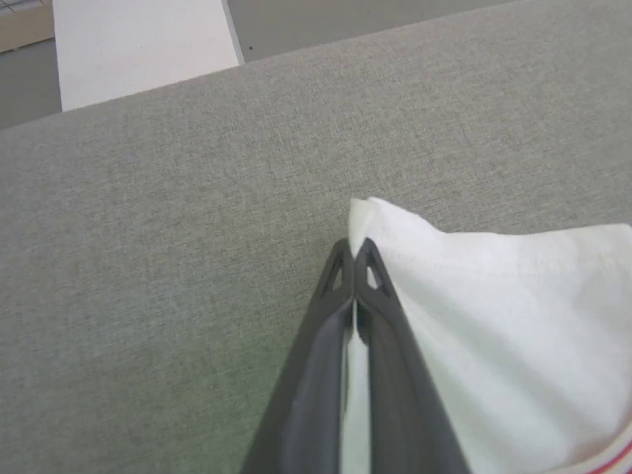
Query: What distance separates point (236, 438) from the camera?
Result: about 11.4 centimeters
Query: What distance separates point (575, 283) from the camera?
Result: about 12.0 centimeters
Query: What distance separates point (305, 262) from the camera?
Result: about 12.6 centimeters
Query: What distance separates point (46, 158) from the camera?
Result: about 14.7 centimeters
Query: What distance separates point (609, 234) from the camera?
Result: about 12.1 centimeters
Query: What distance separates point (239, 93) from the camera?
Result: about 15.0 centimeters
